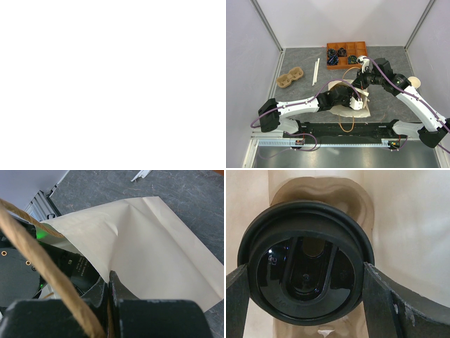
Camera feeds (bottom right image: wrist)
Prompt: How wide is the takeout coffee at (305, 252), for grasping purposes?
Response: roughly 7.9 cm

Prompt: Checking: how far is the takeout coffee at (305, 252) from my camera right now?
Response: roughly 14.5 cm

